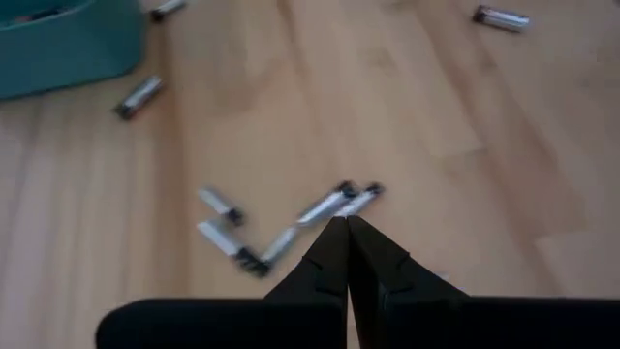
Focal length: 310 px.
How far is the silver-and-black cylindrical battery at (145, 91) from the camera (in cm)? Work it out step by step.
Real size ≈ 5.0 cm
Edges: (120, 115), (160, 78)
Apparent size = √((160 − 120)² + (115 − 78)²) = 54 px
Depth = focal length × real size / apparent size = 310 × 5.0 / 54 = 28.7 cm
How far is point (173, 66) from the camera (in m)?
0.315
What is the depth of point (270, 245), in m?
0.234
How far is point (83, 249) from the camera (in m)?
0.241
